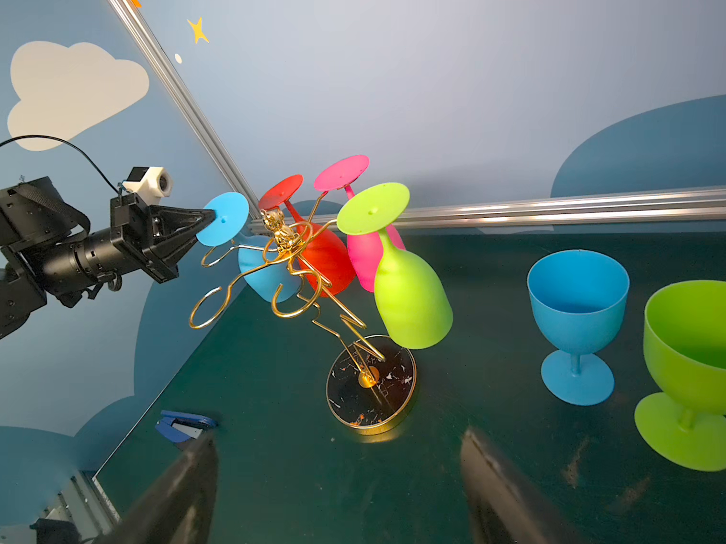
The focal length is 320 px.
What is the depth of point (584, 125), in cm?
46.7
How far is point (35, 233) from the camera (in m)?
0.345
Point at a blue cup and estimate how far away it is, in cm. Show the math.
Position in the image: (576, 282)
Opposite edges: (560, 398), (583, 250)
Size in pixels = √((583 - 560)² + (398 - 250)²) = 150 px
Real size ≈ 18.2 cm
Distance = focal length · real size / size in pixels = 320 · 18.2 / 150 = 38.8 cm
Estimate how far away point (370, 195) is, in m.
0.332
